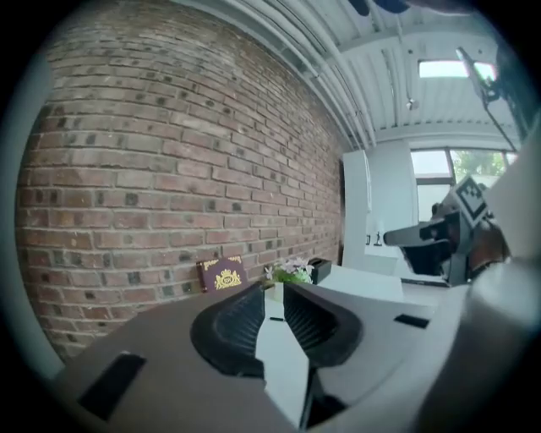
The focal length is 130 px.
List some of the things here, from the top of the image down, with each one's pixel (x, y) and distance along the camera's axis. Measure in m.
- white cabinet: [355, 164]; 1.246 m
- white cabinet: [380, 260]; 1.042 m
- black box: [322, 268]; 0.672 m
- potted flower plant: [296, 270]; 0.514 m
- purple book with gold design: [219, 274]; 0.385 m

